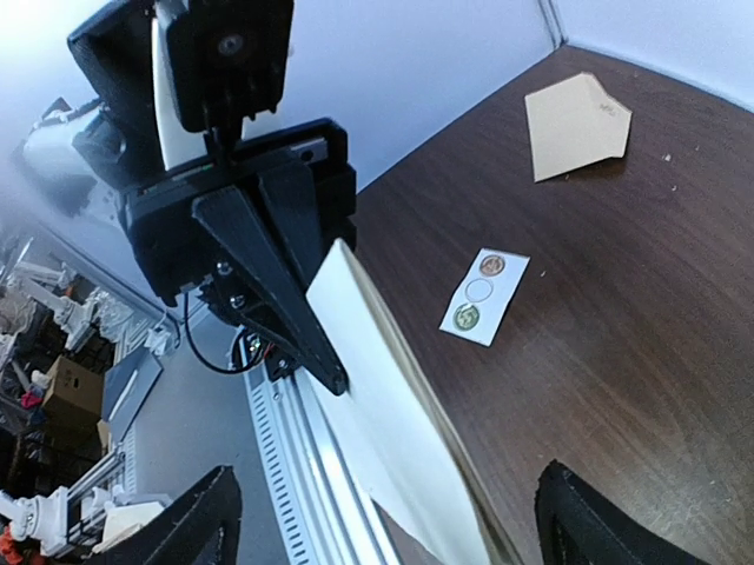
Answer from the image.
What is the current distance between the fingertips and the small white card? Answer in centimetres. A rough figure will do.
37 cm.
